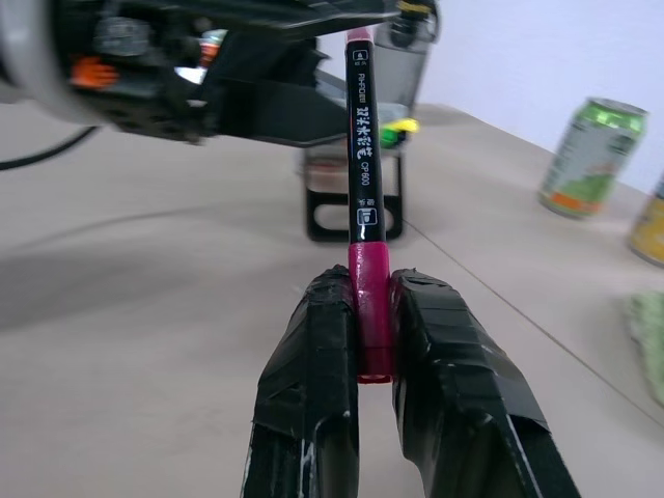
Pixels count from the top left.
What's the range from the camera to the pen at (363, 156)?
1. 15.4 centimeters 2. 10.8 centimeters
Answer:
2
The spot at pixel (148, 82) vs the spot at pixel (87, 230): is the first one nearer the camera?
1. No 2. Yes
Answer:
2
How far does the spot at pixel (647, 379) lie from the point of view of this shot?
1. 49.5 centimeters 2. 22.6 centimeters
Answer:
2
How far back from the spot at pixel (609, 153) is the spot at pixel (529, 205) along the optical axis?
1. 5.6 centimeters 2. 2.6 centimeters
Answer:
1
More than 6 centimeters between the camera and the spot at pixel (183, 107)?
1. No 2. Yes
Answer:
2
Looking at this photo, what's the depth of the spot at pixel (614, 255)?
1. 18.5 centimeters 2. 34.8 centimeters 3. 65.4 centimeters
Answer:
2
What distance is there between the spot at pixel (609, 153) and the pen at (363, 156)?
1. 16.8 centimeters 2. 35.0 centimeters
Answer:
2
